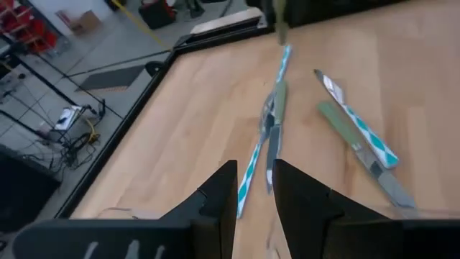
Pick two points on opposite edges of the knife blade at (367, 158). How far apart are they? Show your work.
Real size ≈ 18.5 cm
Opposite edges: (321, 103), (408, 207)
Size in pixels = √((408 − 321)² + (207 − 103)²) = 136 px
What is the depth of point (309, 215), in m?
0.067
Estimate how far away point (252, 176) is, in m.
0.344
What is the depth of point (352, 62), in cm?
41.1
